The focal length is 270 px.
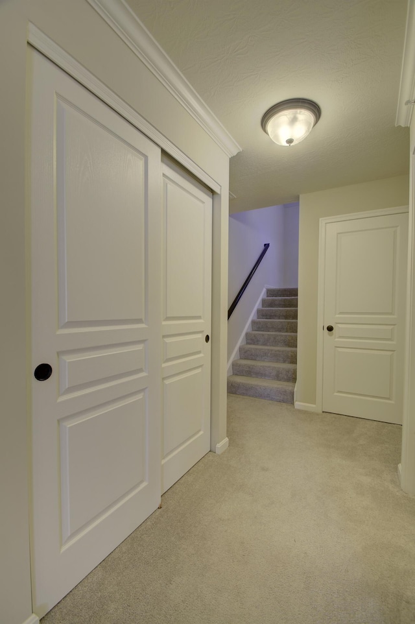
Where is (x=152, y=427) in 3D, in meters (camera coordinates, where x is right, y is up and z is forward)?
(-0.30, -0.62, 1.46)

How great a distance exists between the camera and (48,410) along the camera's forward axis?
0.97 meters

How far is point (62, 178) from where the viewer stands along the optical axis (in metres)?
1.01

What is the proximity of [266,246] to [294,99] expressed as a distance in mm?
3378

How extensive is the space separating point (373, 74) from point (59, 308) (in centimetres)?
200

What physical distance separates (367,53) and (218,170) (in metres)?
1.01

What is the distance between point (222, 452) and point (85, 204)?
6.41 ft

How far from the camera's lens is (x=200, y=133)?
71.6 inches

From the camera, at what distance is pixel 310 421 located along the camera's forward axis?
2738 millimetres

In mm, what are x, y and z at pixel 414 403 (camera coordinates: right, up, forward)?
(1240, -547, 1632)

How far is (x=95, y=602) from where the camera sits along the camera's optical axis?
1.04 meters

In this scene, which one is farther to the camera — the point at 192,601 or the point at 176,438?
the point at 176,438

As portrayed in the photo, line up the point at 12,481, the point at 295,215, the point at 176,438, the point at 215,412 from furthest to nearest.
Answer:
the point at 295,215
the point at 215,412
the point at 176,438
the point at 12,481

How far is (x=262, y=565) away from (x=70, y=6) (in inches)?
93.4

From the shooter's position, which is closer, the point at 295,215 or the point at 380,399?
the point at 380,399

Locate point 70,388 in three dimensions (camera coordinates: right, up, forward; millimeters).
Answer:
(-534, -299, 1058)

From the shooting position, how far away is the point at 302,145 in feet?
7.00

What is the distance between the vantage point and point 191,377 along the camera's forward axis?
74.4 inches

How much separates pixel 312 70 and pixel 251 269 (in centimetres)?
317

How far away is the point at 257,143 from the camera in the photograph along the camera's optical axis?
2.10 meters

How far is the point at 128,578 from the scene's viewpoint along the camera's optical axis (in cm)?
113

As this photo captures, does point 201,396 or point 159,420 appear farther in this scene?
point 201,396

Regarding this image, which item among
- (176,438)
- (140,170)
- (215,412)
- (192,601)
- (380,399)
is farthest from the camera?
(380,399)
